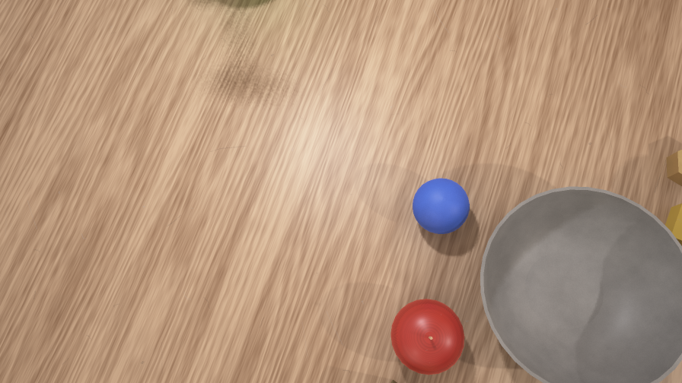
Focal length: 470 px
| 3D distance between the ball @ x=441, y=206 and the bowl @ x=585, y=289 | 6.7 in |
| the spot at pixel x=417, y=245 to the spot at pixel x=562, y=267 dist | 5.7 in |
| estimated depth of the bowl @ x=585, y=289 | 18.6 in |
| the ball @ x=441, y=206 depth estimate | 17.8 in |
